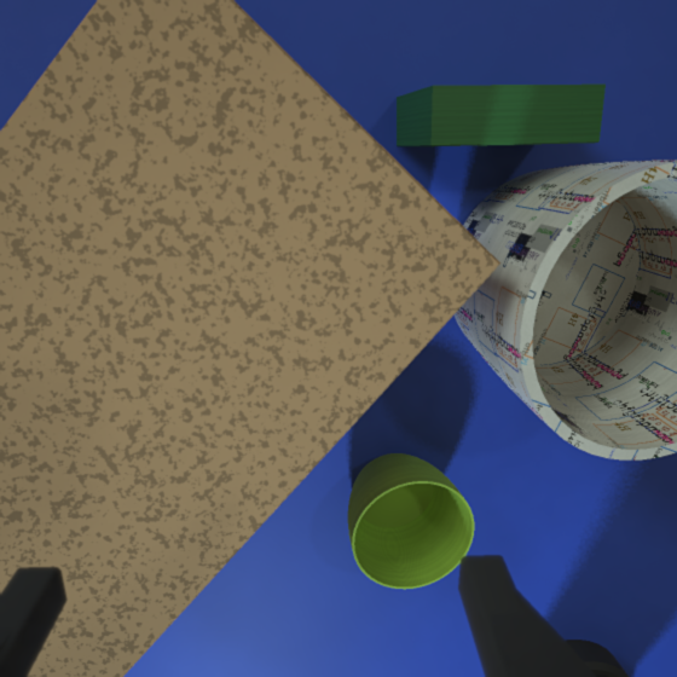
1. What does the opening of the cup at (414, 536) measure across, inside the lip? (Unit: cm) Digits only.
5.7
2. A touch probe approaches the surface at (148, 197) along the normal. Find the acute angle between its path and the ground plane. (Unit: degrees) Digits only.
90
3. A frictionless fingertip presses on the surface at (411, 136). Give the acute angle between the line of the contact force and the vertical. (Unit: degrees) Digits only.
90
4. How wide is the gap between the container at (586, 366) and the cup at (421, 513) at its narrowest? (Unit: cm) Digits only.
5.4
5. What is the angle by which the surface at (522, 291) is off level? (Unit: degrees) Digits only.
89
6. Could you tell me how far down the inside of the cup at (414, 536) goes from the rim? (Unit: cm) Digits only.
3.8
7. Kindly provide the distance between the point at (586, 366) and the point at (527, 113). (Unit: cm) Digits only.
13.1
